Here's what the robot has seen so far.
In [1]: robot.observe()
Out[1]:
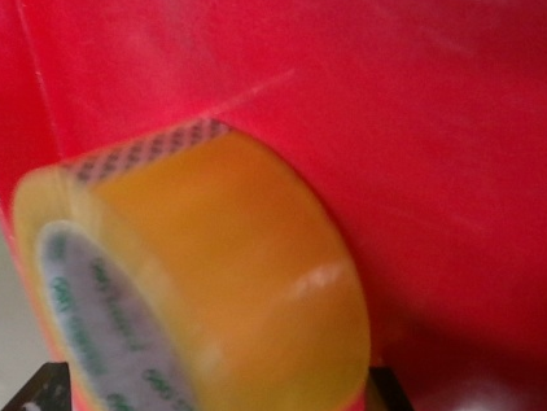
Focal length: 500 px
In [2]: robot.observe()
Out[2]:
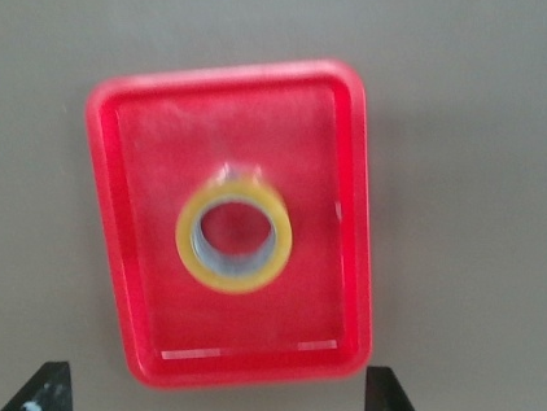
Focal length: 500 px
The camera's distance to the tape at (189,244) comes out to 19.1 inches.
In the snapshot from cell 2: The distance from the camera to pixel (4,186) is 20.3 inches.
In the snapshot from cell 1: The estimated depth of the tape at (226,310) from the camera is 4.2 inches.
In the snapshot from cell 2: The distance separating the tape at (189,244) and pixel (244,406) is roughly 9.2 inches.
